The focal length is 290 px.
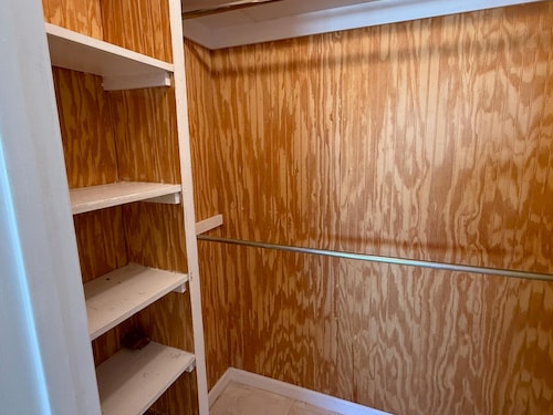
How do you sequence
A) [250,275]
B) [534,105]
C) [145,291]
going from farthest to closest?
[250,275]
[534,105]
[145,291]

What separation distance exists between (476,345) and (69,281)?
1.65 metres

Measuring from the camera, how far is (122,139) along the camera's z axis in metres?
1.03

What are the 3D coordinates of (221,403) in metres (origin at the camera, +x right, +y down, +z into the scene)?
(-0.33, 1.19, 1.83)

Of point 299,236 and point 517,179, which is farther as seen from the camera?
point 299,236

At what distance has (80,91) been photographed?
93 cm

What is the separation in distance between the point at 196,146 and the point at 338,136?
76 cm

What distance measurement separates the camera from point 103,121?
1.01 m

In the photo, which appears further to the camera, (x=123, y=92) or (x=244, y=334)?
(x=244, y=334)

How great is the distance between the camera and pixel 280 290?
173cm

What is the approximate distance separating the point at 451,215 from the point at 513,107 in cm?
51

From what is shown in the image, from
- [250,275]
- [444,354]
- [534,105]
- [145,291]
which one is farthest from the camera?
[250,275]

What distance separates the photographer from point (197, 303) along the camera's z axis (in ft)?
3.52

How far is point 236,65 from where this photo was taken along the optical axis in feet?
5.07

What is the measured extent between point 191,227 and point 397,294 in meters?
1.08

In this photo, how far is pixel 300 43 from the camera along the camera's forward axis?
1.41m

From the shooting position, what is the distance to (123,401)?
93 cm

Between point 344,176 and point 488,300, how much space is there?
0.88 metres

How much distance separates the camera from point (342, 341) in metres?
1.64

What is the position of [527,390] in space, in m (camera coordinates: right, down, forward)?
(1.17, 0.84, 1.32)

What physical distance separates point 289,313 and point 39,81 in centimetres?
160

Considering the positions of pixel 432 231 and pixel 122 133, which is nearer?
pixel 122 133

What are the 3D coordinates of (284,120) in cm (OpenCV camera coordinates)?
(5, -47, 151)
